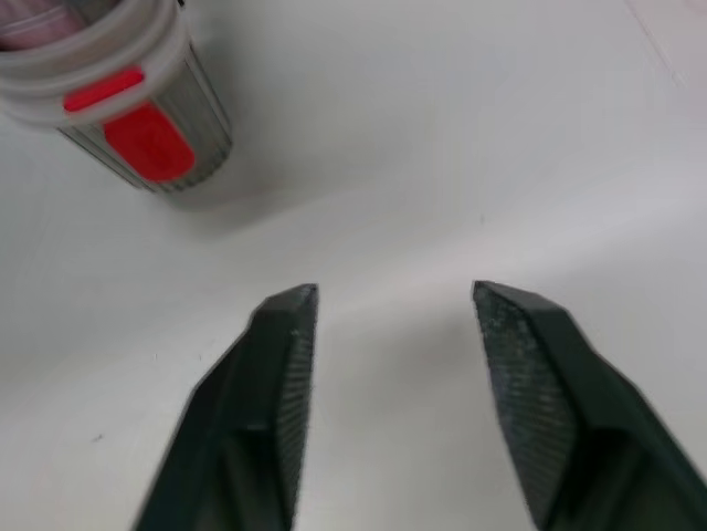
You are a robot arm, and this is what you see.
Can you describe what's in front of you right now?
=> I see a mostly empty, pale surface with a few small dark marks on it. At the upper left is part of a container with a light grey rim, ribbed sides and bright red parts on its front, with something pinkish showing at the top. My two black gripper fingers, with textured inner faces, reach in from the bottom with nothing between them.
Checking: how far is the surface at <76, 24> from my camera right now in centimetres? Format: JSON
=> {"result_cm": 9.1}
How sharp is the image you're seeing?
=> Somewhat soft and slightly blurry.
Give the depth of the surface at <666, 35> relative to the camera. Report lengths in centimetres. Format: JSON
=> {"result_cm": 17.9}
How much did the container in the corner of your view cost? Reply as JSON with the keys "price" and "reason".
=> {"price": null, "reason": "I can't tell the price from the photo; no price tag is visible."}
